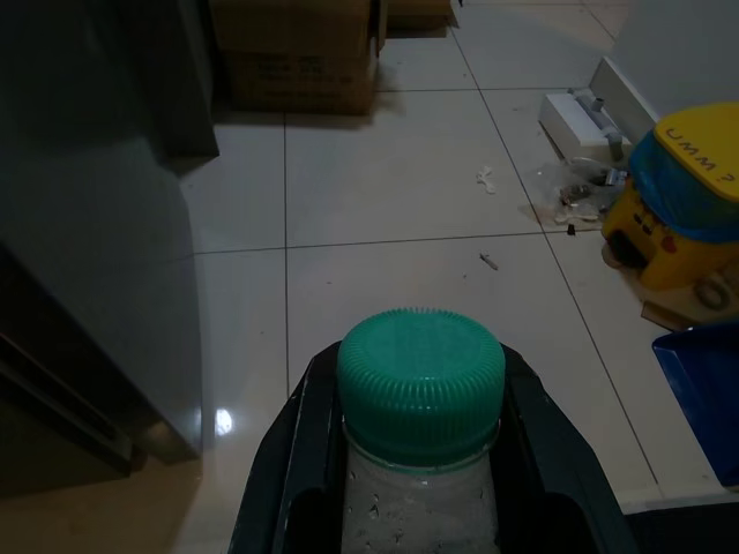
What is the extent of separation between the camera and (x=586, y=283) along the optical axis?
2.870ft

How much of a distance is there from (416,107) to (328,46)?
0.283 m

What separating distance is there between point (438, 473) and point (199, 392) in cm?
69.1

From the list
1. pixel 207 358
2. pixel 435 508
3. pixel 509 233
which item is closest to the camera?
pixel 435 508

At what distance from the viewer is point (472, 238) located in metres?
0.915

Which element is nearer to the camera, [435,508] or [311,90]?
[435,508]

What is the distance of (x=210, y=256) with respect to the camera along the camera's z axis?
2.809 ft

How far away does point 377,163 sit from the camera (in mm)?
1014

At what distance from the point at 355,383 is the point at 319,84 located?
1030 millimetres

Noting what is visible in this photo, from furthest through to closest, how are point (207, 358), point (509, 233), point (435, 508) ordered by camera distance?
point (509, 233), point (207, 358), point (435, 508)

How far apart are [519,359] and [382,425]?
0.033 m

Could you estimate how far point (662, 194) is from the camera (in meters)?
0.777

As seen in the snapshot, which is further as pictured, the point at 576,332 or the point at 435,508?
the point at 576,332

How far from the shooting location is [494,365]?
69 millimetres

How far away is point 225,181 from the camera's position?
0.956 m

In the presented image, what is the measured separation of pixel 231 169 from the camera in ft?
3.210

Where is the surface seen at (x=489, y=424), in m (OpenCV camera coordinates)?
(0.017, 0.023, 0.069)

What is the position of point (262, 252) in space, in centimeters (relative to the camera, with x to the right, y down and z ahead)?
(-21.0, -3.3, 87.2)

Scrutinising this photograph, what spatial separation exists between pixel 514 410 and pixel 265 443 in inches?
1.57

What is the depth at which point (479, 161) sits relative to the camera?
3.376ft

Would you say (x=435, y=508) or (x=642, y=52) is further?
(x=642, y=52)

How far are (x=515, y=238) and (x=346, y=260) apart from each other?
338 millimetres

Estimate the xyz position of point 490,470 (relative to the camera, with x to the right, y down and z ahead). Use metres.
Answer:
(0.019, 0.032, 0.074)
